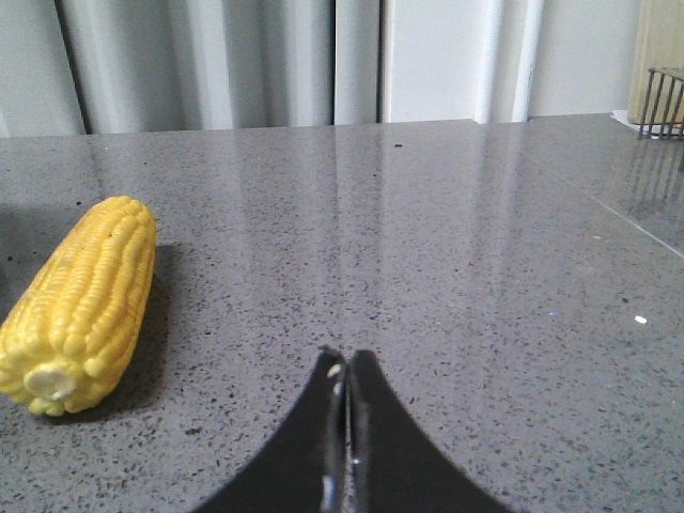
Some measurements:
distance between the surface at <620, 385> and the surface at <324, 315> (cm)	14
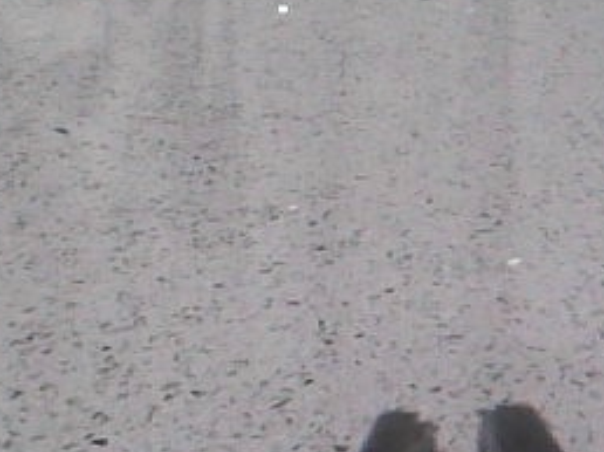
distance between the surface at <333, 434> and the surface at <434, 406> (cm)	2
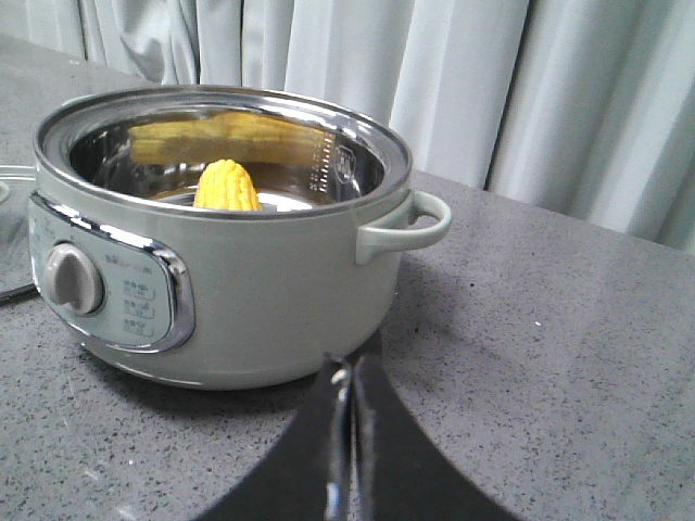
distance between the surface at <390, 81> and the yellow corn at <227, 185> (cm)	41
